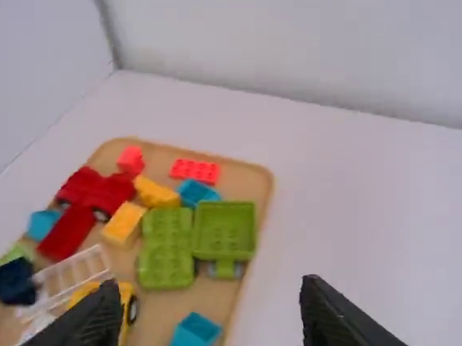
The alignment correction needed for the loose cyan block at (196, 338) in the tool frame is 1 cm to the left and 17 cm down.
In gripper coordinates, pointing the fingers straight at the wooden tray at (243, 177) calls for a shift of 5 cm to the right and 11 cm down.
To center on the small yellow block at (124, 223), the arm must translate left.
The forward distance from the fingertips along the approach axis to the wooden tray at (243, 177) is 32 cm.
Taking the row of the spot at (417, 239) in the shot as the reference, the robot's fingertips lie below it.
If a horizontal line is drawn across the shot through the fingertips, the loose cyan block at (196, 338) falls below it.
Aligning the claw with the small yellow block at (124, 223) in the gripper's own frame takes 10 cm to the left and 13 cm down.
